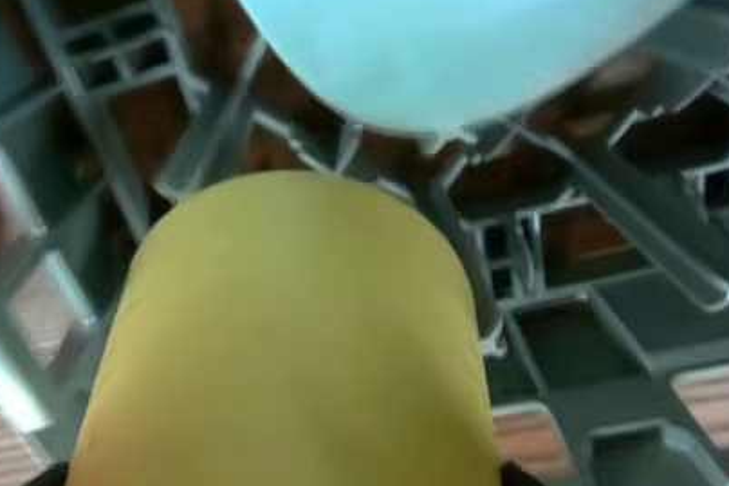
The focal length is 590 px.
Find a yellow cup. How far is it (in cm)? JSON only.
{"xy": [291, 367], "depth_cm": 7.7}
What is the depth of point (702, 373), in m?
0.17
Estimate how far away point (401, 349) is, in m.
0.08
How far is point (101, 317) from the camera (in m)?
0.18
